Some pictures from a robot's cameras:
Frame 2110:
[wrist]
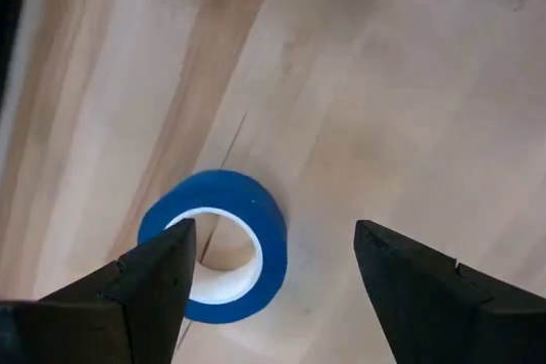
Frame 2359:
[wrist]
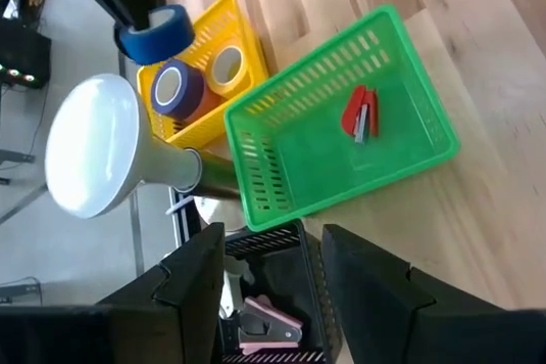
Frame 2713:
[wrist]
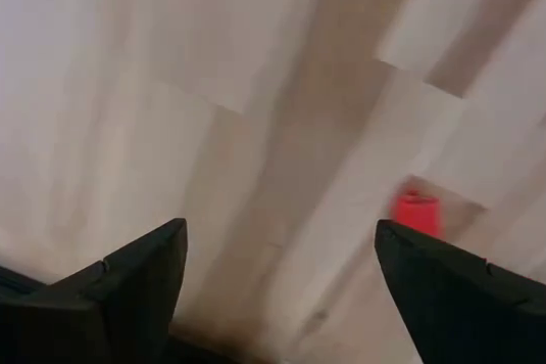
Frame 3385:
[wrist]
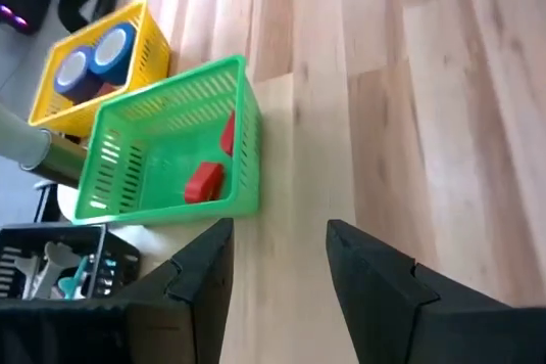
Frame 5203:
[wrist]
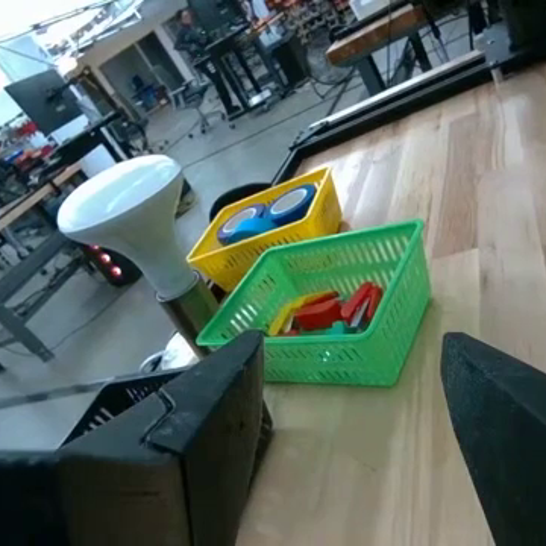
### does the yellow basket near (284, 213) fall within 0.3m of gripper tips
No

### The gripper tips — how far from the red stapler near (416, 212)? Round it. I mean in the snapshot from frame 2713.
0.10m

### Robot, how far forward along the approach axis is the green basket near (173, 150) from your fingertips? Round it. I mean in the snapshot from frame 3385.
0.22m

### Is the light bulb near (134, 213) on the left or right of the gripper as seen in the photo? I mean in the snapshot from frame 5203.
Left

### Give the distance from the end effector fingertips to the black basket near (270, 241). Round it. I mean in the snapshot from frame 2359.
0.18m

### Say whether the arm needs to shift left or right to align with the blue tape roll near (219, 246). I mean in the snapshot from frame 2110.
Left

